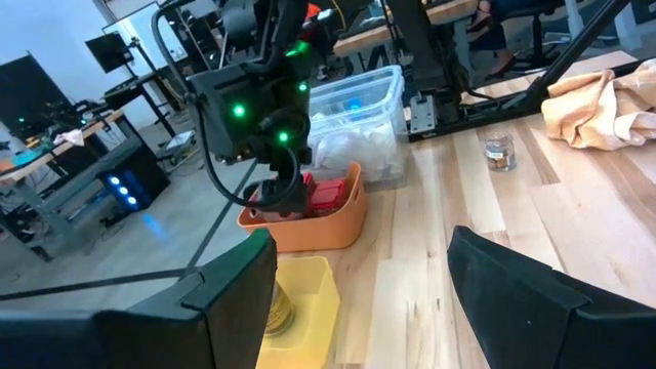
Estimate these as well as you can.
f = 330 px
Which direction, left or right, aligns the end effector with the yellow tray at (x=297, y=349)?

left

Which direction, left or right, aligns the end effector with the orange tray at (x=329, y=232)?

left

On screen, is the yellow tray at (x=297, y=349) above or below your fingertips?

below

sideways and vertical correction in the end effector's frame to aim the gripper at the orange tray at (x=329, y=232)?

left 14 millimetres, down 178 millimetres

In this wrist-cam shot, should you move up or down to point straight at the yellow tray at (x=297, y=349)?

down

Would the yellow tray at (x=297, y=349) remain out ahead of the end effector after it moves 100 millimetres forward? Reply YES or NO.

YES

